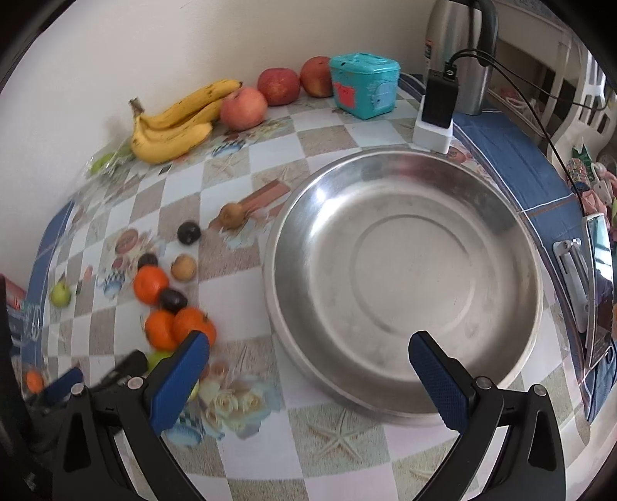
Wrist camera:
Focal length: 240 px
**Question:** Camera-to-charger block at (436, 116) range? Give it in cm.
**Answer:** Maybe 20.8 centimeters.

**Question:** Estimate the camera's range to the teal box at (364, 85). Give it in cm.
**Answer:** Its depth is about 22.9 centimeters.

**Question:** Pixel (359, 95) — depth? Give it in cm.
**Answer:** Its depth is about 24.8 centimeters.

